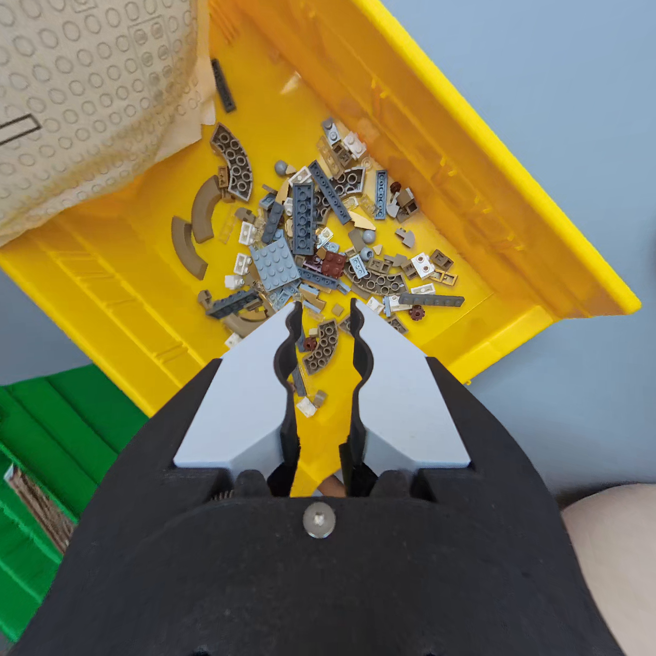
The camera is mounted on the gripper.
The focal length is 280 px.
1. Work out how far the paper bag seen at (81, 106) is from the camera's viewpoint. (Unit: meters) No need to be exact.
The paper bag seen at (81, 106) appears at a camera distance of 0.13 m.
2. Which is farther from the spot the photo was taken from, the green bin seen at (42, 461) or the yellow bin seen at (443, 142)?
As for the green bin seen at (42, 461) and the yellow bin seen at (443, 142), the farther away is the green bin.
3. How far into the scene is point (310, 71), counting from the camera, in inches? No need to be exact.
The range from the camera to point (310, 71) is 7 in.
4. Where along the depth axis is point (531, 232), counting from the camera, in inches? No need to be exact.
Looking through the camera, point (531, 232) is about 5 in away.
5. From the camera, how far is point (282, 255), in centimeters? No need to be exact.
In this image, the depth of point (282, 255) is roughly 21 cm.
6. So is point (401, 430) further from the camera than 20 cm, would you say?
no
